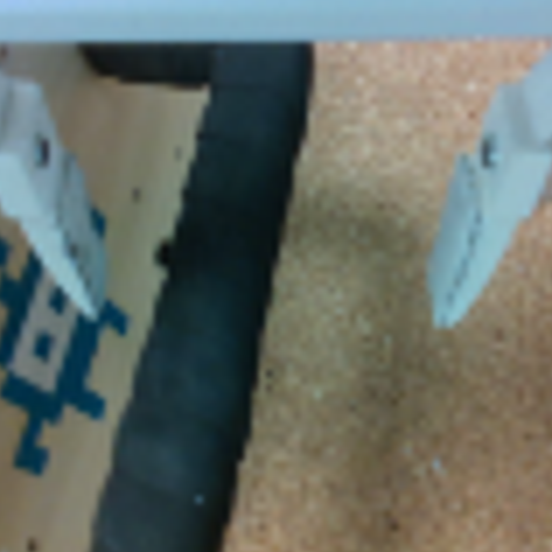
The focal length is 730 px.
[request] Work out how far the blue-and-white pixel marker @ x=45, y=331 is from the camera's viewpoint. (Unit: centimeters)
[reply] 23.8cm
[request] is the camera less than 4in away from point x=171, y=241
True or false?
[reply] false
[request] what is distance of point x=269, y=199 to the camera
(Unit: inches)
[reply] 7.7in
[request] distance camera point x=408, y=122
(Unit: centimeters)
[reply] 38.6cm
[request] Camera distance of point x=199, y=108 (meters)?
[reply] 0.337m
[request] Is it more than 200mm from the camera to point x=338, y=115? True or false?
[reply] true
